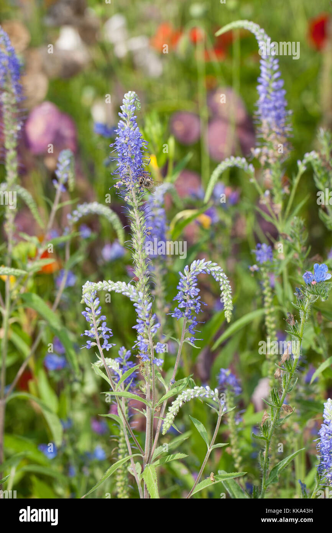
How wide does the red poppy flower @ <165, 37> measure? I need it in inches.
2.2 inches
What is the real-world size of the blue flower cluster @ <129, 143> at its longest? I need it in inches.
2.9 inches
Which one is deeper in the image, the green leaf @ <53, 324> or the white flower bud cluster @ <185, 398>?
the green leaf
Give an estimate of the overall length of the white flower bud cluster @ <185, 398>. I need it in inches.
1.9 inches
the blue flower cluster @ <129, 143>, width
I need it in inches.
1.1 inches
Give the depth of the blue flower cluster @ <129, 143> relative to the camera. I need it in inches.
24.2 inches
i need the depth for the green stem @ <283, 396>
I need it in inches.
25.0 inches
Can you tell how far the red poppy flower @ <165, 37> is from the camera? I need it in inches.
59.4 inches
